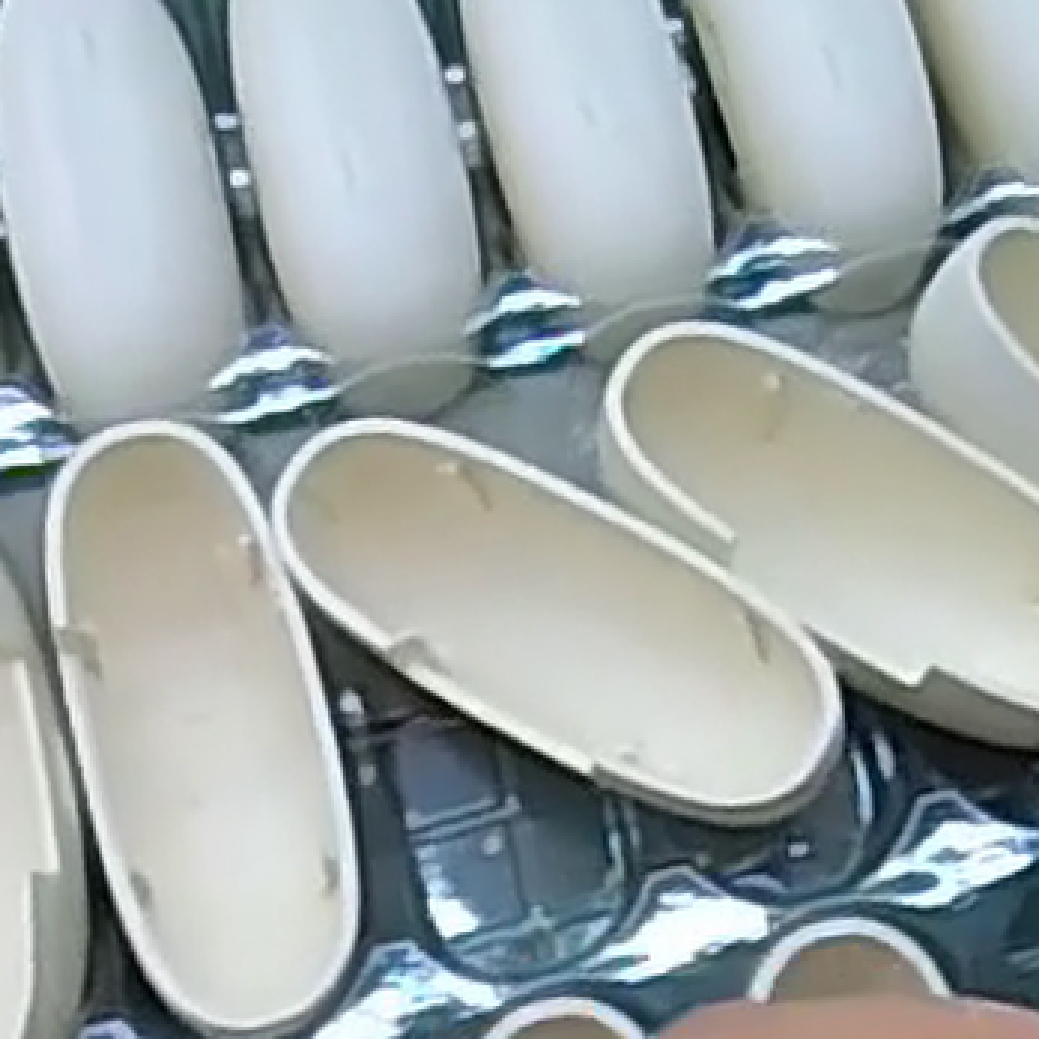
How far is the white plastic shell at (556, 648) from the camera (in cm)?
26.4
